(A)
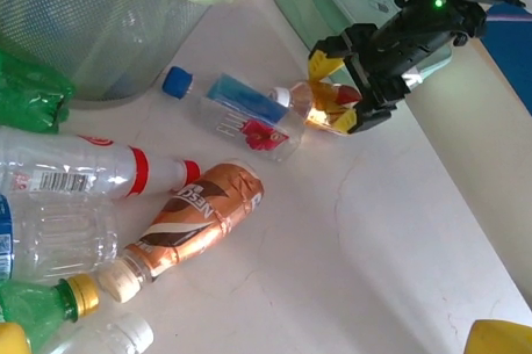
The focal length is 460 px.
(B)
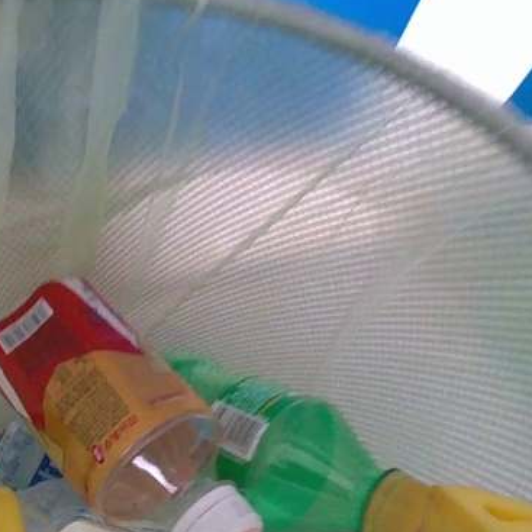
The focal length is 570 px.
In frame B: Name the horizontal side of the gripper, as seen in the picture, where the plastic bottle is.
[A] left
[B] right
[A]
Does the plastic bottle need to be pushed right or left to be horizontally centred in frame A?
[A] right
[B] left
[A]
